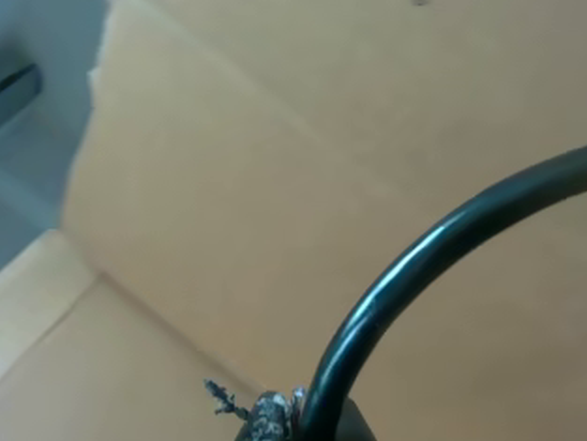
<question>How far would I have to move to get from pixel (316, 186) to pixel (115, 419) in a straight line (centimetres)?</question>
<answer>66.8 cm</answer>
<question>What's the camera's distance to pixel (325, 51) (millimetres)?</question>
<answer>511 mm</answer>
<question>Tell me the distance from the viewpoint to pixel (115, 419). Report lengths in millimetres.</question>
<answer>1080 mm</answer>
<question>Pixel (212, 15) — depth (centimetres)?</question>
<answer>54.6 cm</answer>
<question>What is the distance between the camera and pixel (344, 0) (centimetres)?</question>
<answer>46.7 cm</answer>
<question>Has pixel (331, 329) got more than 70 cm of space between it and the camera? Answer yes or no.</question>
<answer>yes</answer>
